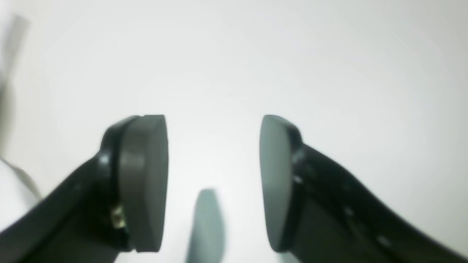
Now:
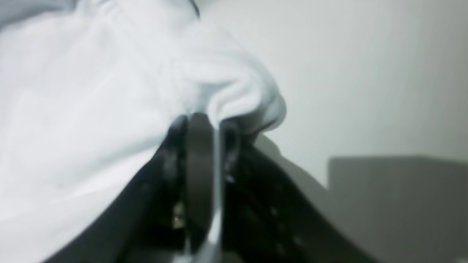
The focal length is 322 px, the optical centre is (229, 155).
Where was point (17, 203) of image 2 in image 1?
out of view
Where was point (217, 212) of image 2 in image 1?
moved
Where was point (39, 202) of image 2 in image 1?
out of view
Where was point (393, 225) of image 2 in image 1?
out of view
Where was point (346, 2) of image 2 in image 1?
out of view
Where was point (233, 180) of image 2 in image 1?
on the gripper
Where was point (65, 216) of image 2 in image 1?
out of view
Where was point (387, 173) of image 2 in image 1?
out of view
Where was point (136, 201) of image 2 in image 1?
on the gripper
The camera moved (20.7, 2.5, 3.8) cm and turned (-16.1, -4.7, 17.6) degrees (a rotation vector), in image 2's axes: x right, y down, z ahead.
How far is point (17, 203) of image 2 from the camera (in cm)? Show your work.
In image 1: out of view, so can't triangulate
Estimated depth ≈ 13.7 cm
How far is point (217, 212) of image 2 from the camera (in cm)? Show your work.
In image 1: it moved, so can't triangulate
Estimated depth ≈ 9.5 cm
